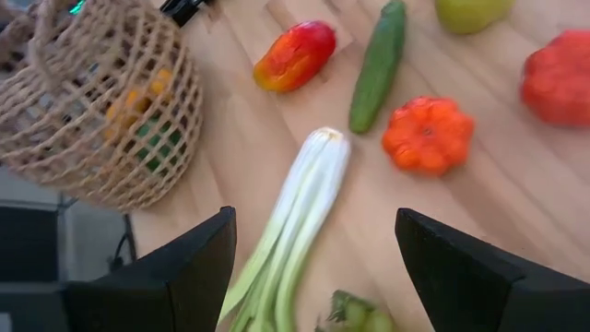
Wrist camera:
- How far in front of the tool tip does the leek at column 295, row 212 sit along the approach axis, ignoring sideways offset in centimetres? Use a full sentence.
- The along-axis distance from the fingertips to the leek at column 295, row 212 works out to 19.4 cm.
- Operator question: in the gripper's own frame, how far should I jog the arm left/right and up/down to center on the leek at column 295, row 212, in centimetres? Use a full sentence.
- The in-plane displacement from the gripper axis to the leek at column 295, row 212 amounts to 0.7 cm left and 10.5 cm down.
